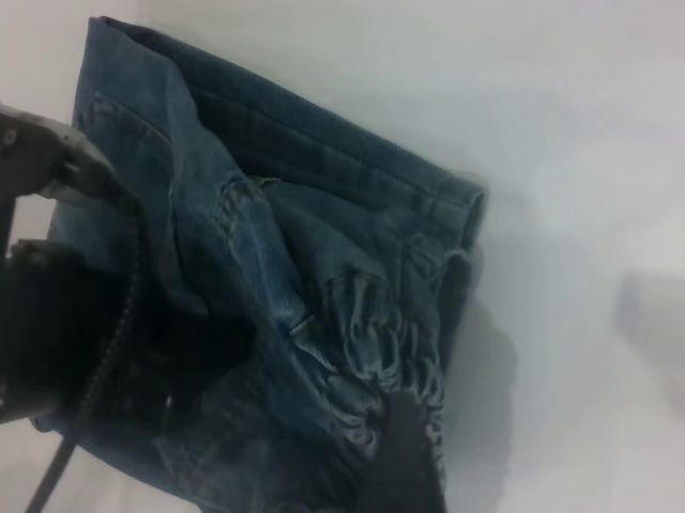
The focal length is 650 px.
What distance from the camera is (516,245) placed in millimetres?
278

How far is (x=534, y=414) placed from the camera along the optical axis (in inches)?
10.93

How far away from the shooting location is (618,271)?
258 millimetres

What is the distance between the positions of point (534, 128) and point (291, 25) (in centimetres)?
13.7

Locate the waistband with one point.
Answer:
[376, 353]

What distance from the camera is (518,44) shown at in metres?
0.273

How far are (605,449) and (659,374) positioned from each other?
0.038 metres

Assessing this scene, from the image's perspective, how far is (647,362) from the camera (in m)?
0.254

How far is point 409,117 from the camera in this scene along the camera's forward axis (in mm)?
300

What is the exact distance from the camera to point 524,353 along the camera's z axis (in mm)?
278

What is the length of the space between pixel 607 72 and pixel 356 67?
0.370 feet

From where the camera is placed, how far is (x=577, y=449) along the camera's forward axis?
10.60 inches

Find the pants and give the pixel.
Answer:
(278, 247)

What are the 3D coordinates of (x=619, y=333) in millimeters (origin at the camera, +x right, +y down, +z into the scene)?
(111, 28, 259)

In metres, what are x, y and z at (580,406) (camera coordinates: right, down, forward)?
(0.100, 0.059, 0.268)

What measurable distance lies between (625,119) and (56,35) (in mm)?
351
